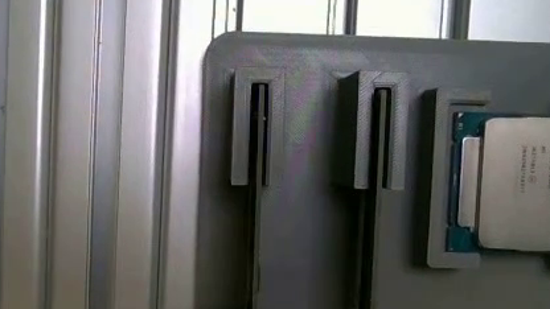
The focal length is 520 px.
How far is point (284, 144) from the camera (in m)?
0.175
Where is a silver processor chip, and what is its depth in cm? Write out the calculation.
Position in the image: (541, 161)
Endpoints: (535, 250), (543, 118)
Apparent size = sqrt((543 - 535)^2 + (250 - 118)^2) = 132 px
Physical size: about 4.2 cm
Depth = focal length * physical size / apparent size = 520 * 4.2 / 132 = 16.5 cm
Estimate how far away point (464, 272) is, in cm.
17.7
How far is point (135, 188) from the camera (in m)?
0.182
